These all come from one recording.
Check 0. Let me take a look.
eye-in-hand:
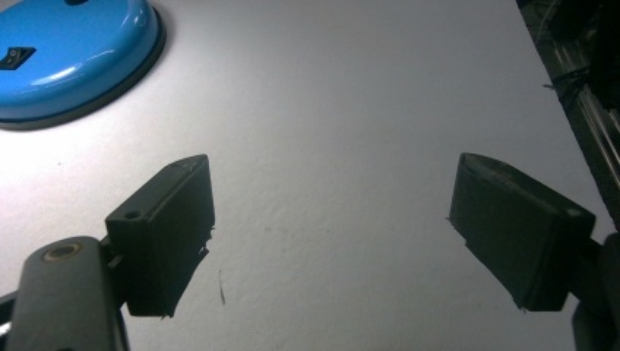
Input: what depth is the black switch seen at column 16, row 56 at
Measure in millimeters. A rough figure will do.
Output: 201
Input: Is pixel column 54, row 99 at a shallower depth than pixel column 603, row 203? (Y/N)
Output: N.
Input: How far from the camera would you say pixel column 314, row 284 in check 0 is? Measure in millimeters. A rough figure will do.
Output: 129
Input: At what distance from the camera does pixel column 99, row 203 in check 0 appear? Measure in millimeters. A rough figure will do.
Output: 163
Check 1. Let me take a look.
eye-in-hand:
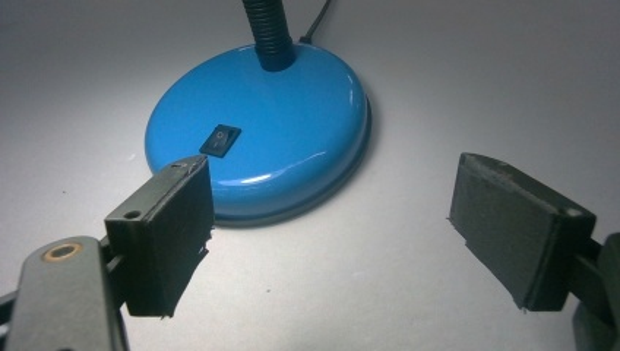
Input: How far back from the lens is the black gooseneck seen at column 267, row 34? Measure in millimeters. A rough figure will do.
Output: 186
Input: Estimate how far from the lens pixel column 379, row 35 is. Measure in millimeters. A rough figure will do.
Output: 256
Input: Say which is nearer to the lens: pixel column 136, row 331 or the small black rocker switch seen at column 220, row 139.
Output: pixel column 136, row 331
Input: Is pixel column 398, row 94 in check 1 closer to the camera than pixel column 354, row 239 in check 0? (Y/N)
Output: N.
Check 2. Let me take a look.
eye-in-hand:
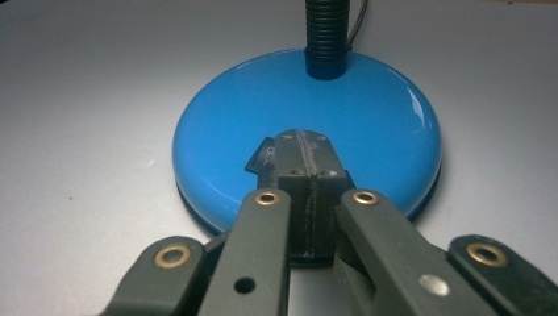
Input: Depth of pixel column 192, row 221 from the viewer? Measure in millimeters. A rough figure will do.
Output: 138
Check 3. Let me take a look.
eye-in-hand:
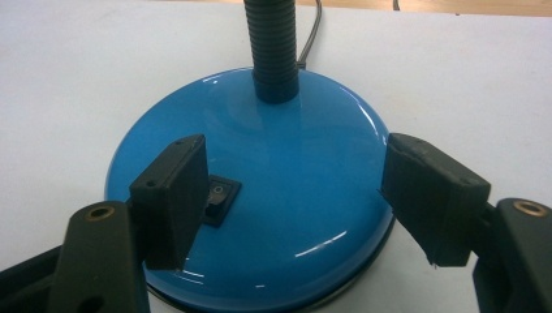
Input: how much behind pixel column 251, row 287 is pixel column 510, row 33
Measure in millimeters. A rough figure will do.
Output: 133
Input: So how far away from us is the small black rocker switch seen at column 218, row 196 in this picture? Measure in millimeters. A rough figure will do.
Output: 110
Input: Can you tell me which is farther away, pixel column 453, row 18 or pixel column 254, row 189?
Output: pixel column 453, row 18
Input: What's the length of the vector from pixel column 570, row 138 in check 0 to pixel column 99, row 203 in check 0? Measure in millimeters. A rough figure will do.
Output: 237
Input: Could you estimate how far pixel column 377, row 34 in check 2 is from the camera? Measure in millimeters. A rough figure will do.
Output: 234
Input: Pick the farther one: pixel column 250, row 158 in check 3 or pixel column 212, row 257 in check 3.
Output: pixel column 250, row 158 in check 3
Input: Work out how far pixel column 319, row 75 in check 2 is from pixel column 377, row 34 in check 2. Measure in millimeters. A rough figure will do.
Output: 110
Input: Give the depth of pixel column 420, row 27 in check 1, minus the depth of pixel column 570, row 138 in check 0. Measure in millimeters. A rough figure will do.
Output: 103
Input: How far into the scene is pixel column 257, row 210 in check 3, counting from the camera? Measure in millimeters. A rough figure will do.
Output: 109
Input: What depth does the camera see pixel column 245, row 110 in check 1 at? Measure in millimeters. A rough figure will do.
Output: 185
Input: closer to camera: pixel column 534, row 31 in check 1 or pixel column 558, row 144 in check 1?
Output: pixel column 558, row 144 in check 1
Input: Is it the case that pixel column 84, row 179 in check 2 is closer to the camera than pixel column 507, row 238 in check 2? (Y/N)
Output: N.
